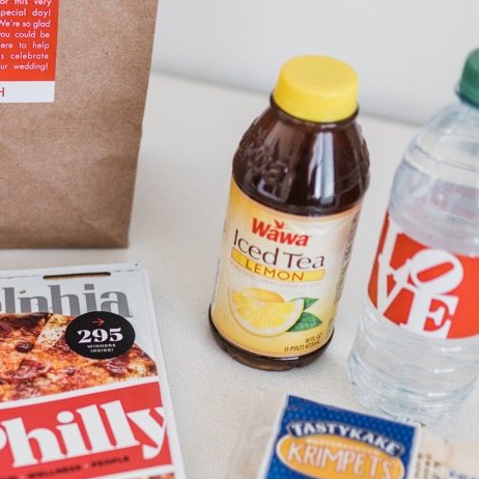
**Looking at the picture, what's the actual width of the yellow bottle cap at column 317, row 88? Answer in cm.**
4.1cm

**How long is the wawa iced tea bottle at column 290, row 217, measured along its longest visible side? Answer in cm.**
16.4cm

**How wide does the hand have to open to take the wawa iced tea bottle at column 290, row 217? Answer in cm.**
6.5cm

